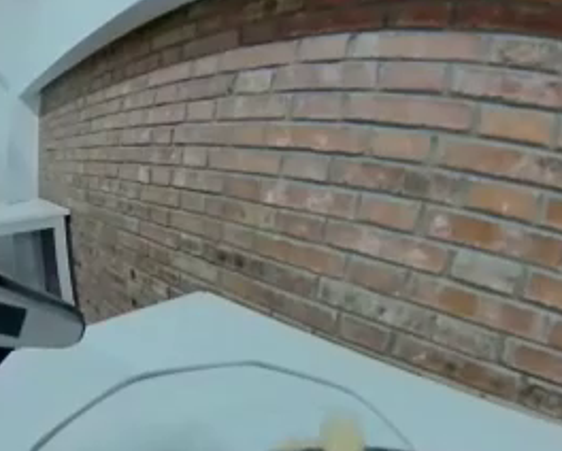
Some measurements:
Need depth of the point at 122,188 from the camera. Roughly 1141 mm from the viewpoint.
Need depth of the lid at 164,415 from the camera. Roughly 320 mm from the viewpoint.
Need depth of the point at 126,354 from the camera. Roughly 431 mm from the viewpoint.
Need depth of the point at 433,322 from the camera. Roughly 488 mm from the viewpoint.
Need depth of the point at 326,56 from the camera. Roughly 601 mm from the viewpoint.
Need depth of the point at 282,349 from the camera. Roughly 475 mm from the viewpoint.
